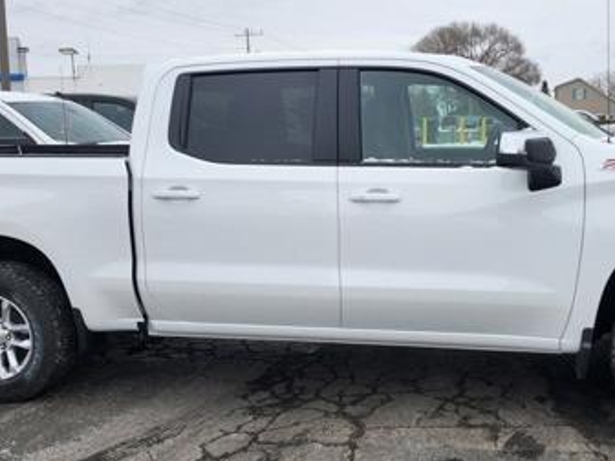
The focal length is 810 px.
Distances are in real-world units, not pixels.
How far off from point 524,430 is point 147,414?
2.06 m

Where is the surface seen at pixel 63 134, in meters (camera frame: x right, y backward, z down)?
(-2.39, -8.15, -0.94)

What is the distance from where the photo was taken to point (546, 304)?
3910 mm

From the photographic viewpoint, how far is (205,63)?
177 inches

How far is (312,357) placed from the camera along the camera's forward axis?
17.6 ft

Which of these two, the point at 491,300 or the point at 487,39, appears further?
the point at 487,39

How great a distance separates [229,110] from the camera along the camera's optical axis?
439 cm

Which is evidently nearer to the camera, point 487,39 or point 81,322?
point 81,322

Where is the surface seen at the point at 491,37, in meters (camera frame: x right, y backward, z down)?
(17.53, -76.25, -18.34)

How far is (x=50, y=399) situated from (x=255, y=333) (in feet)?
4.53

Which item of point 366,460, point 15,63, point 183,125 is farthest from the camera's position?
point 15,63

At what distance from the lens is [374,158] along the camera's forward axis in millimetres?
4140

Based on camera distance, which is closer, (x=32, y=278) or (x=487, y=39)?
(x=32, y=278)

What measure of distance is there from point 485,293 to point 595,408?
981 millimetres

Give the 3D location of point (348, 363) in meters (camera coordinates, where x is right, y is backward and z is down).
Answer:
(0.27, -5.19, 0.86)

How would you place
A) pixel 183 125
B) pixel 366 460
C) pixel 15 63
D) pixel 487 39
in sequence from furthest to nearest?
1. pixel 487 39
2. pixel 15 63
3. pixel 183 125
4. pixel 366 460

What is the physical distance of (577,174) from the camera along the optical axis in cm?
382

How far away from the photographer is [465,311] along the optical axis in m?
4.01

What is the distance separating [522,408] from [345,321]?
3.59 feet

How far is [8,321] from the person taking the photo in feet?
15.6

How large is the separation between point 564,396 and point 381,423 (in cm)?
111

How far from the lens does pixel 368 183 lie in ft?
13.3

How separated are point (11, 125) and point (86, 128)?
77 centimetres
